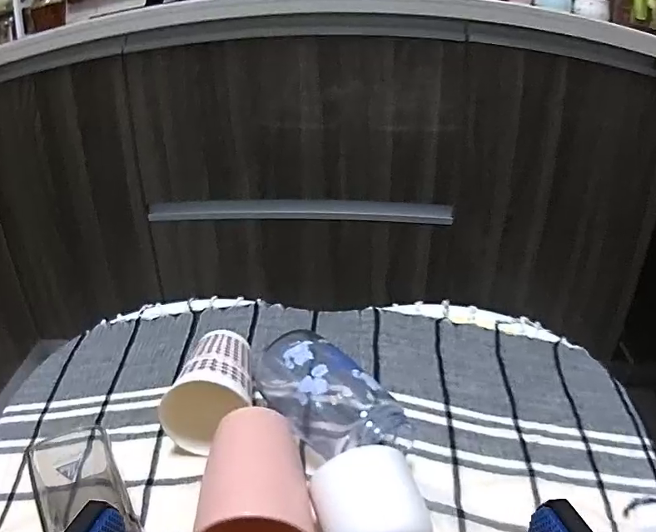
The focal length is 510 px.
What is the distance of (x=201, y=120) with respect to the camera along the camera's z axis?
0.89 m

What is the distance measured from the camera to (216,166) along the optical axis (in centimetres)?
93.2

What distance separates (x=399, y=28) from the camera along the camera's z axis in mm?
785

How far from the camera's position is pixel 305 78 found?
842 mm

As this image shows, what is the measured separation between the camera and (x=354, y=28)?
793 millimetres

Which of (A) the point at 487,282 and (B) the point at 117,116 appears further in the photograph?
(A) the point at 487,282

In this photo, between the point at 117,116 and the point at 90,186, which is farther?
the point at 90,186

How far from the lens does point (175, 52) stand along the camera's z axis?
82.9 cm

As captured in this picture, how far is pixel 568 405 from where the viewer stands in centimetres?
41.0

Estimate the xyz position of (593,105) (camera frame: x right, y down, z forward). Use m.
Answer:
(0.464, -0.305, 0.801)

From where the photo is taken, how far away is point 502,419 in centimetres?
39.9

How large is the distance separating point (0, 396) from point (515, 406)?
43.31 inches

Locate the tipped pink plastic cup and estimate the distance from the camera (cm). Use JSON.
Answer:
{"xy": [255, 498], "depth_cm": 25.8}

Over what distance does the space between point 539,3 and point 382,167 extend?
0.56m

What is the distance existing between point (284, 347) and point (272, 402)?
0.148ft

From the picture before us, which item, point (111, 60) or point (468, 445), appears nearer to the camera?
point (468, 445)

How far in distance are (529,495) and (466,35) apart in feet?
2.36

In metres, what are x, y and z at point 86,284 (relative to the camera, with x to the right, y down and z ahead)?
(-0.546, 0.025, 1.075)
